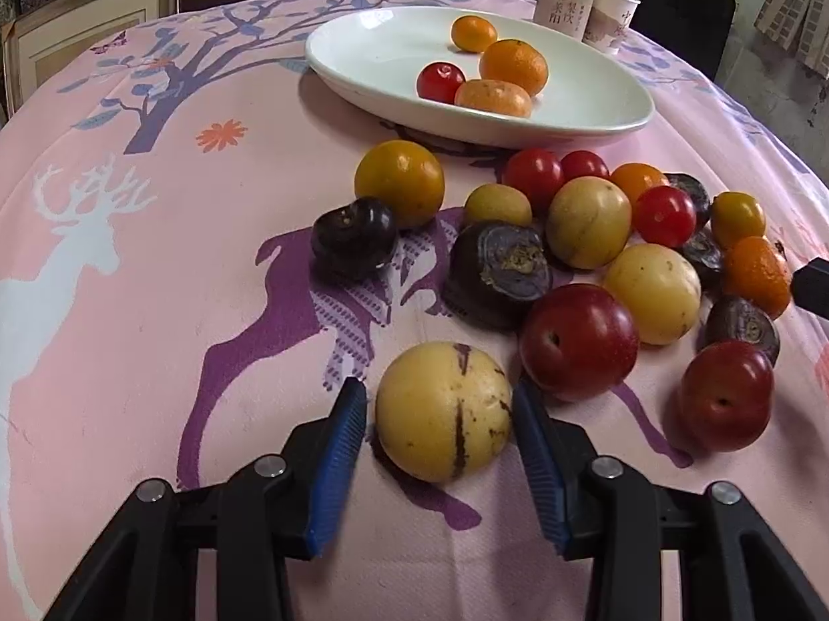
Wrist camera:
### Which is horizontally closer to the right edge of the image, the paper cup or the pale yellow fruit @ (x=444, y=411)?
The paper cup.

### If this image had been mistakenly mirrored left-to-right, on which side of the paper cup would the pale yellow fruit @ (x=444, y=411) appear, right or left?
Right.

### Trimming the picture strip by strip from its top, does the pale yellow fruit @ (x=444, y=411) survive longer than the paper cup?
Yes.

